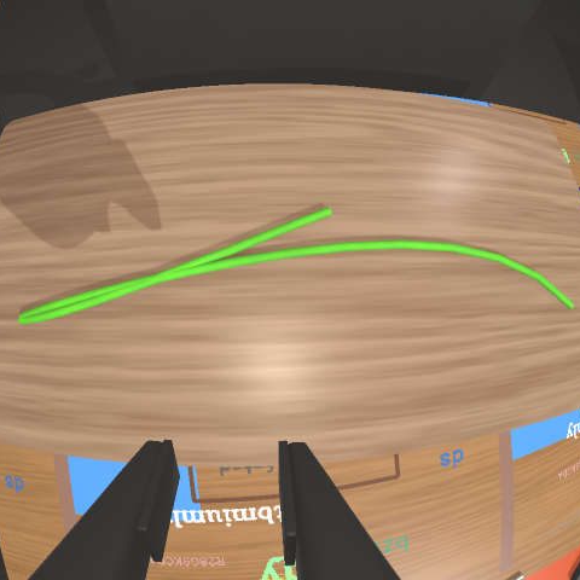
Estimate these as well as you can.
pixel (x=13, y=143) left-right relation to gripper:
left
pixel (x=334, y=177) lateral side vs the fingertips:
right
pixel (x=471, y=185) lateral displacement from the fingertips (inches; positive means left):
-6.6
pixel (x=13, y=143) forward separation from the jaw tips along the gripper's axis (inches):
8.2
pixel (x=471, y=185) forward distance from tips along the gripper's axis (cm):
17.3
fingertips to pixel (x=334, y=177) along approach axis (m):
0.173
